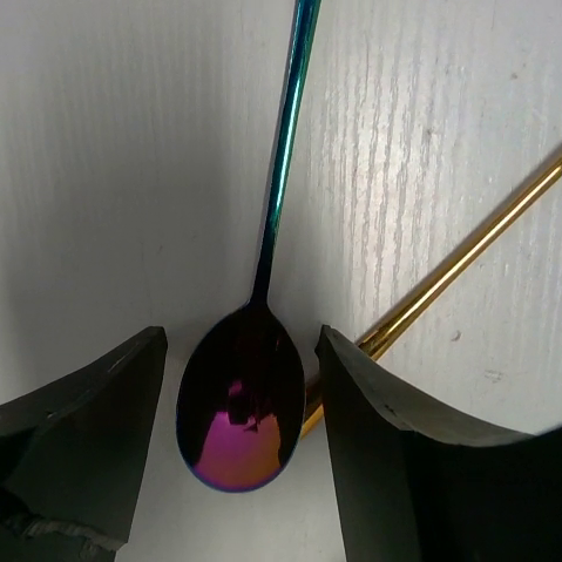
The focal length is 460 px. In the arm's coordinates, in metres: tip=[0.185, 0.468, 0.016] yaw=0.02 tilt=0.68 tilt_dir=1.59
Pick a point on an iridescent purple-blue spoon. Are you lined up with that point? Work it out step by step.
Iridescent purple-blue spoon: pixel (241, 410)
Where the gripper would land, going straight down: (241, 338)
Error right in the picture ≈ 0.000 m
Error up in the picture ≈ -0.018 m
Picture right, in the arm's axes = (cos(yaw), sin(yaw)) = (cos(0.02), sin(0.02)) = (1.000, 0.020)
Picture up, in the arm's axes = (-sin(yaw), cos(yaw)) = (-0.020, 1.000)
Move = error right * picture right + error up * picture up = 0.000 * (1.000, 0.020) + (-0.018) * (-0.020, 1.000) = (0.000, -0.018) m
Goal = tip + move = (0.185, 0.468) + (0.000, -0.018) = (0.185, 0.450) m
Length of the move = sqrt(0.000^2 + (-0.018)^2) = 0.018 m
Lined up (within 0.02 m)? 0.018 < 0.02, so yes
